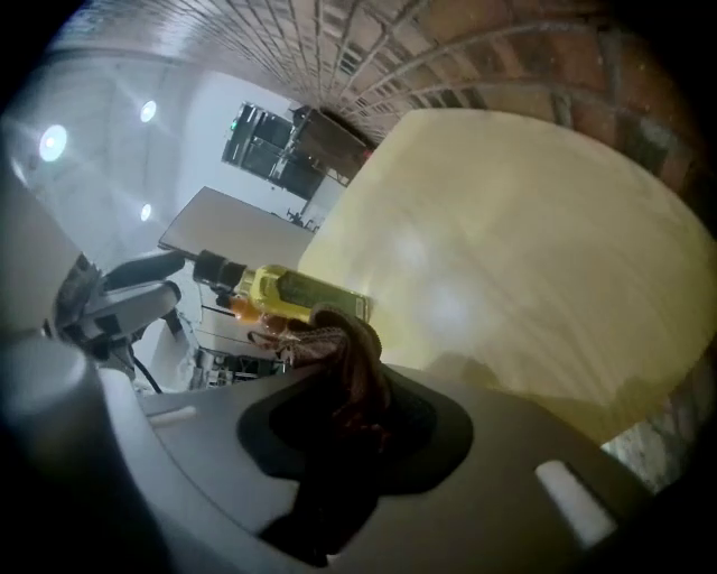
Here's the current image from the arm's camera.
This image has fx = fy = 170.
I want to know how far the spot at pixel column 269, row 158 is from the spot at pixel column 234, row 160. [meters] ~1.053 meters
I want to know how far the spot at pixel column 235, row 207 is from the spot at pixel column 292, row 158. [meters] ~3.703 meters
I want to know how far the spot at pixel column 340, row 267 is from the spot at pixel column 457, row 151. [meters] ~0.277 meters
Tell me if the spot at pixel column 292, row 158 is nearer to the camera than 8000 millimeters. yes
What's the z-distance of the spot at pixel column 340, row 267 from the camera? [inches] Depth: 13.3 inches.
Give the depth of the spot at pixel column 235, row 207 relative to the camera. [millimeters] 1582 millimeters.
